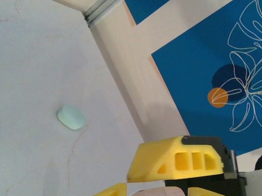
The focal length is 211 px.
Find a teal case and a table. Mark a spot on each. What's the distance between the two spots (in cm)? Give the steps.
Teal case: at (71, 118), depth ≈ 44.1 cm
Table: at (31, 55), depth ≈ 44.9 cm
Gap across the image ≈ 16.3 cm
Depth gap = 44.9 - 44.1 = 0.8 cm
Distance = √(gap across the image² + depth gap²) = √(16.3² + 0.8²) = 16.3 cm
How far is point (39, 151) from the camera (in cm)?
37.6
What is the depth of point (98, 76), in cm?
62.2
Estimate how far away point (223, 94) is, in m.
0.638
